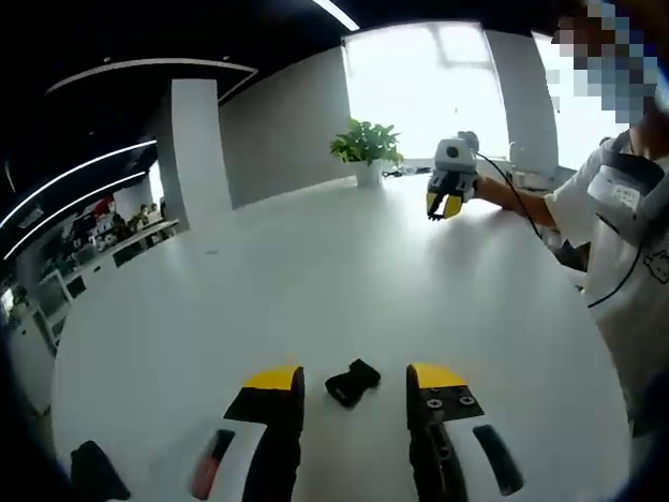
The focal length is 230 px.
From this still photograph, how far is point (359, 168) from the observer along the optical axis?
1084mm

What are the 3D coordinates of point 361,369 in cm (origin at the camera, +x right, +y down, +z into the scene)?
(1.6, 7.0, 12.1)

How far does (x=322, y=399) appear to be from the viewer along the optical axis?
4.55 inches

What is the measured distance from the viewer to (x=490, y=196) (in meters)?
0.400

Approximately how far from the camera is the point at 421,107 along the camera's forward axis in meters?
2.037

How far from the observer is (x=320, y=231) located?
44.3 centimetres

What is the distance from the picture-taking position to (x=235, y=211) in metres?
0.981

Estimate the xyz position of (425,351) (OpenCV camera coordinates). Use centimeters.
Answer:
(6.2, 6.9, 13.7)

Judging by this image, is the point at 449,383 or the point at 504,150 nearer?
the point at 449,383

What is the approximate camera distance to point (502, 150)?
70.22 inches

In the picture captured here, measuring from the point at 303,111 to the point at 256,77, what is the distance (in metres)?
1.137

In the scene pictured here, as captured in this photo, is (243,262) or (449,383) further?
(243,262)

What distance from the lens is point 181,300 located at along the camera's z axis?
258 millimetres

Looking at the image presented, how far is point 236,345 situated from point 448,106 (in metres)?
2.727

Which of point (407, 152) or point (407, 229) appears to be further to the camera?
point (407, 152)

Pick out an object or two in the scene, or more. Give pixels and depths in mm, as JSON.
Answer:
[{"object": "white table", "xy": [316, 271], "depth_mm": 277}, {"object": "potted plant", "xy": [367, 148], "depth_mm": 1039}]

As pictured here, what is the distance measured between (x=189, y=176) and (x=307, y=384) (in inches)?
122.09

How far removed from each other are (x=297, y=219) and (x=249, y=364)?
0.461m
